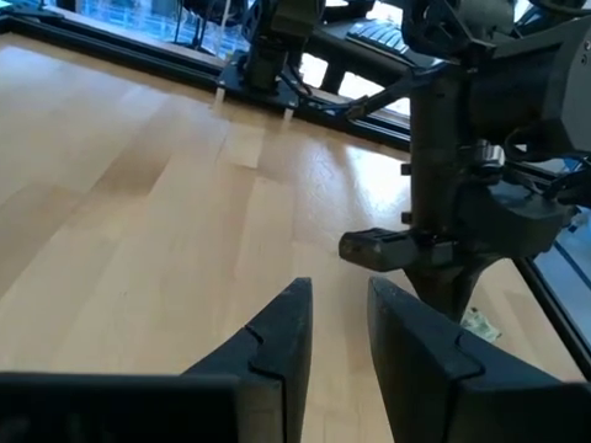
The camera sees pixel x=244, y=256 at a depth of 34.8 centimeters.
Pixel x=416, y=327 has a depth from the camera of 7.4 centimeters.
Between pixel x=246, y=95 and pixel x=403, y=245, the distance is 40.0 centimeters.
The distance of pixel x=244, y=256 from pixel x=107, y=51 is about 43.5 centimeters.
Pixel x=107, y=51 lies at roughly 58.3 centimeters from the camera.
